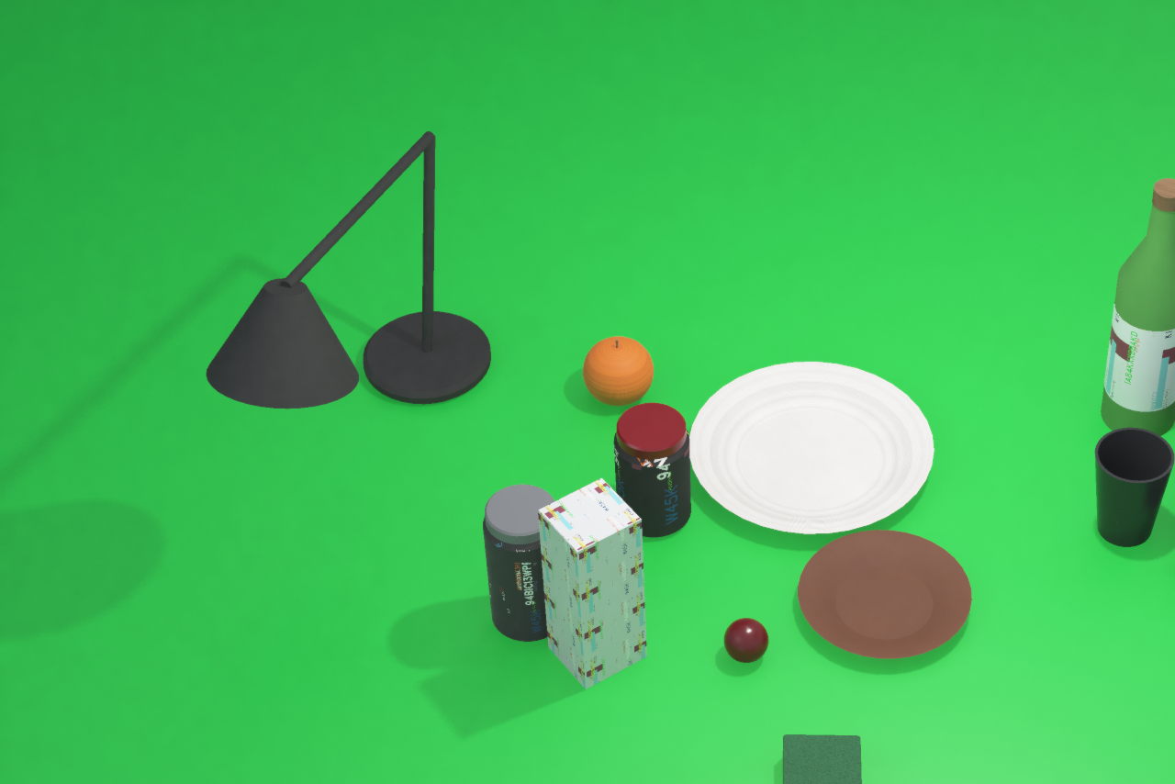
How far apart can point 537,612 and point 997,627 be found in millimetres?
441

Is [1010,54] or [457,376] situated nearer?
[457,376]

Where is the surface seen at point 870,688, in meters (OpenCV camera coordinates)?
(0.266, 0.279, 2.498)

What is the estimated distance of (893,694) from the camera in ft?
8.174

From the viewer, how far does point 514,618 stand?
8.300ft

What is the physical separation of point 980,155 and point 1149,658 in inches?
30.29

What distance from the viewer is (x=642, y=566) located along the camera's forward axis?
96.40 inches

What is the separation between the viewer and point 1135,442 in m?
2.598

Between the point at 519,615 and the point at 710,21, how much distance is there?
3.386 feet

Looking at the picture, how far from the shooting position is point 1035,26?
324.5 centimetres

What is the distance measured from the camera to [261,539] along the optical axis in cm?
267.1

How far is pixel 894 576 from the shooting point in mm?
2593

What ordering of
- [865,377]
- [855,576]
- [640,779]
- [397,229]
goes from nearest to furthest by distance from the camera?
[640,779] < [855,576] < [865,377] < [397,229]

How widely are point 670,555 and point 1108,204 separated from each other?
726mm

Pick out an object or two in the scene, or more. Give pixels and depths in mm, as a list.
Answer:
- ball (745, 640): 2498 mm
- jar (654, 466): 2574 mm

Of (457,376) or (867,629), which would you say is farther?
(457,376)

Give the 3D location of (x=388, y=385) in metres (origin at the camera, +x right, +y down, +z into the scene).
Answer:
(-0.210, -0.007, 2.802)

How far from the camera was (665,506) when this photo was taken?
261.5cm
